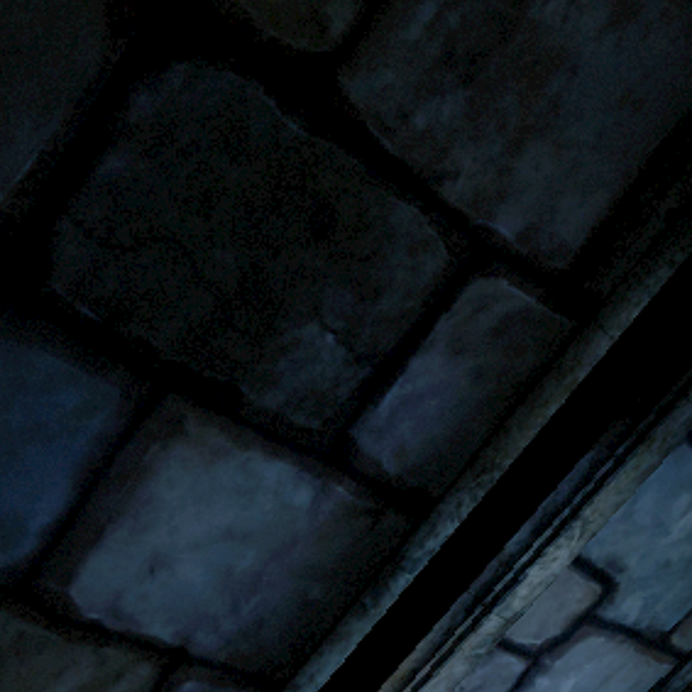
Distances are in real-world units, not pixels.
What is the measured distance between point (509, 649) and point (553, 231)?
3.13 ft

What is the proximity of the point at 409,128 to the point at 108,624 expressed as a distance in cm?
97

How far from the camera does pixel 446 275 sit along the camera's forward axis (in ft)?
4.37

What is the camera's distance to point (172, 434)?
1.24 metres

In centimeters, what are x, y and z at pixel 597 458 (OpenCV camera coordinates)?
(50, 23, 165)

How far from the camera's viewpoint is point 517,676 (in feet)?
5.95

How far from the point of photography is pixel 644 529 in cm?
176

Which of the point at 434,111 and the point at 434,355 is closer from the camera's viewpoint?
the point at 434,111

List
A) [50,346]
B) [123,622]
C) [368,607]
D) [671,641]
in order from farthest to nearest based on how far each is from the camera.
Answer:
[671,641], [368,607], [123,622], [50,346]

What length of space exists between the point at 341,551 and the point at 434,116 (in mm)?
778

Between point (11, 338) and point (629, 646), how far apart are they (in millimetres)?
1594

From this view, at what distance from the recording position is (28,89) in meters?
0.98

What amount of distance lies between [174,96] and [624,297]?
33.4 inches

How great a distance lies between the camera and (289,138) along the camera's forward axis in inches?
44.9

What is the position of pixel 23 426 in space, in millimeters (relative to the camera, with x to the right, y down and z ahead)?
(-495, 123, 1134)

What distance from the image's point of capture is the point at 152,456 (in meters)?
1.24

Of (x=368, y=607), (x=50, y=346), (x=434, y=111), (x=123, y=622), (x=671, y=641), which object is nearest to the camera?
(x=50, y=346)

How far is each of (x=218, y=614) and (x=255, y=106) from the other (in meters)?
0.90

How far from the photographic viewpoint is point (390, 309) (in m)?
1.31

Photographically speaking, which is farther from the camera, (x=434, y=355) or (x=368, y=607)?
(x=368, y=607)

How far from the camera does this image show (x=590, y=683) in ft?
6.30

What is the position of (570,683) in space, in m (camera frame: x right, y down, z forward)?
(0.53, 0.81, 1.89)

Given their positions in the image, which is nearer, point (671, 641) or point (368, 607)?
point (368, 607)
